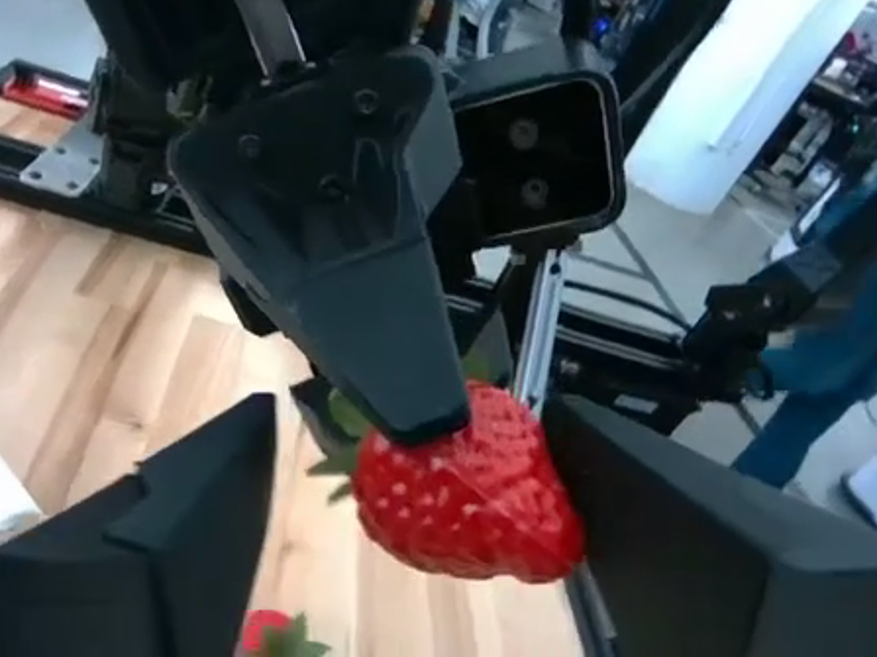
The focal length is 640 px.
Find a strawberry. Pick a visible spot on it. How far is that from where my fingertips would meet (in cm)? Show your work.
Where the fingertips would meet: at (417, 420), depth ~ 11.0 cm
Strawberry: at (471, 491), depth ~ 8.7 cm
Forward = object depth - fingertip depth = 8.7 - 11.0 = -2.3 cm
Right of the fingertips ~ 0.5 cm
Down from the fingertips ~ 0.6 cm
Distance = sqrt(forward**2 + right**2 + down**2) = sqrt((-2.3)**2 + 0.5**2 + 0.6**2) = 2.4 cm
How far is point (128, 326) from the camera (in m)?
0.457
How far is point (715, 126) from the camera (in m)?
3.518
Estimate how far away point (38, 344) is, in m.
0.415
